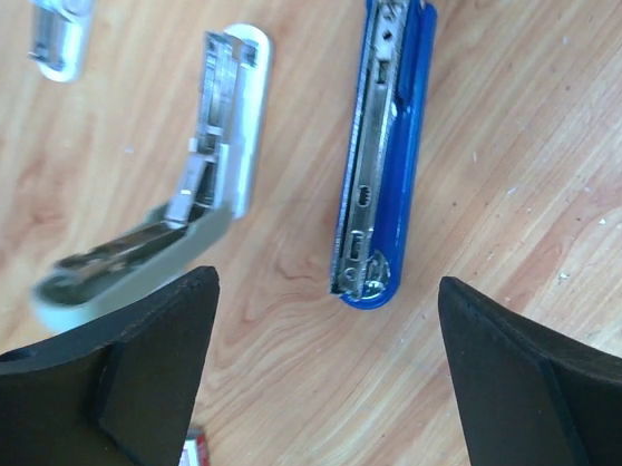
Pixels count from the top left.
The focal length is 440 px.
If I'm looking through this camera, how far away is the spot at pixel column 298, row 122? I need it in millimeters. A rough figure will do. Number only.
Answer: 237
The spot at pixel column 538, row 415 and the spot at pixel column 547, row 213: which is further from the camera?
Answer: spot at pixel column 547, row 213
Find the depth of the spot at pixel column 237, row 227. I need it in millimeters. A rough figure will do. Number only.
Answer: 260
Give the depth of the spot at pixel column 93, row 181 relative to the camera. I need it in millimeters. A rough figure will do. Number only.
Answer: 298
Depth estimate for the spot at pixel column 281, row 353, please. I need it in millimeters. A rough figure will do. Number only.
Answer: 260
Along the viewing direction, how far away is the spot at pixel column 506, row 135? I need it in millimeters. A rough figure will do. Number only.
Answer: 199
